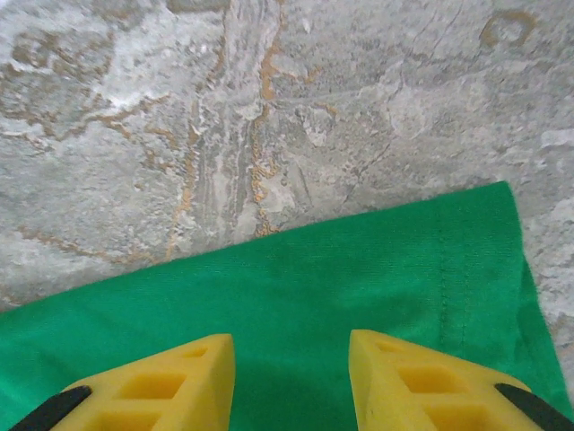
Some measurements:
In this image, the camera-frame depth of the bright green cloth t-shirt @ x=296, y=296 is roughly 11.9 cm.
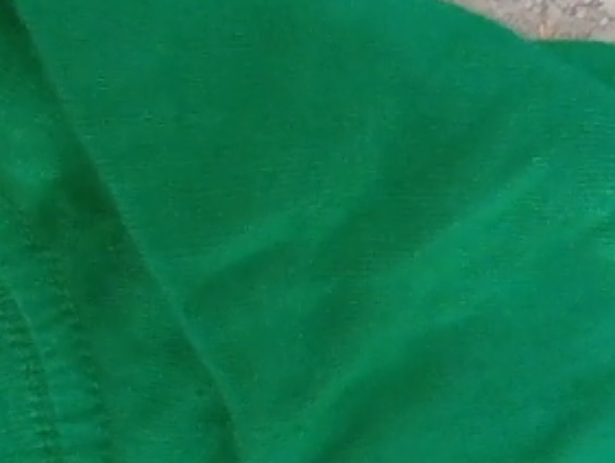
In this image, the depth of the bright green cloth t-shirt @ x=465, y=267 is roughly 10.2 cm.
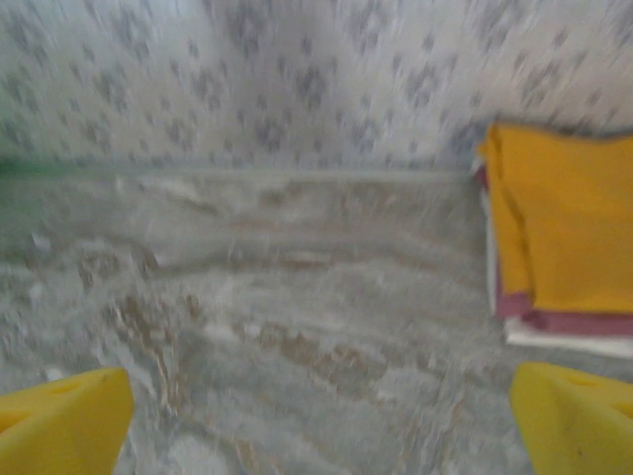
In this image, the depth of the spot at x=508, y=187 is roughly 36.7 cm.
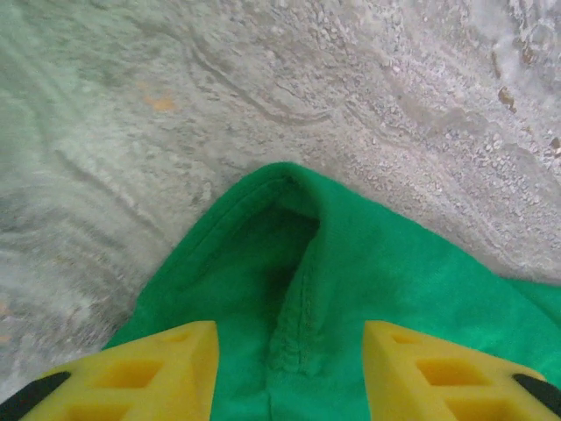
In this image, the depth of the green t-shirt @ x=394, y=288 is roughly 12.9 cm.
